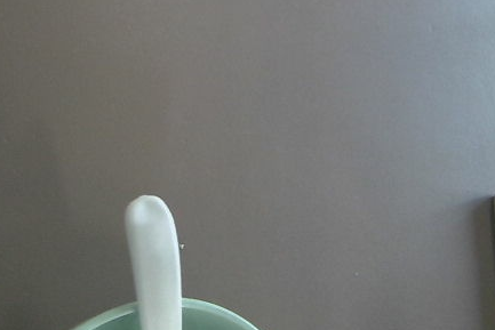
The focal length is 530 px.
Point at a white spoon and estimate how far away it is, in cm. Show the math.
Pixel: (150, 224)
Edges: (134, 281), (179, 275)
Size in the image = √((179 - 134)² + (281 - 275)²) = 45 px
Physical size ≈ 1.6 cm
Distance = focal length × physical size / size in the image = 530 × 1.6 / 45 = 18.8 cm
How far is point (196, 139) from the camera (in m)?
0.279
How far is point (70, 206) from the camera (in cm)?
24.2
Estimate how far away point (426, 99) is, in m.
0.365
